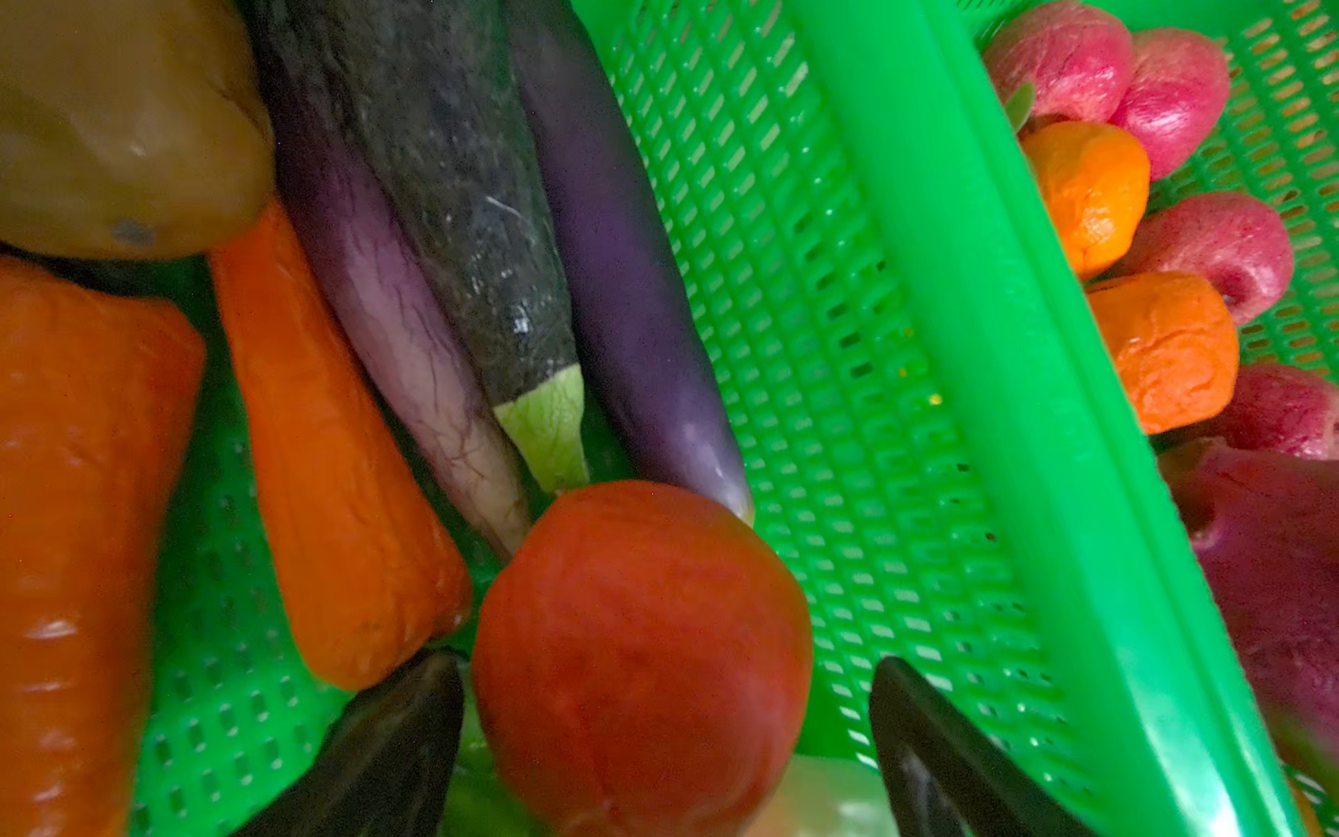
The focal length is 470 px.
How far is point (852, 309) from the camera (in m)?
0.102
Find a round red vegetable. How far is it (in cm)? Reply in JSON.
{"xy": [644, 652], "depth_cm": 7.8}
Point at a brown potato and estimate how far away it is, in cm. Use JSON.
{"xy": [137, 141], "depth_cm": 8.5}
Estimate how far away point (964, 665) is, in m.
0.103
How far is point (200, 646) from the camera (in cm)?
11.4
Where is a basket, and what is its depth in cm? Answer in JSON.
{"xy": [969, 521], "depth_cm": 9.4}
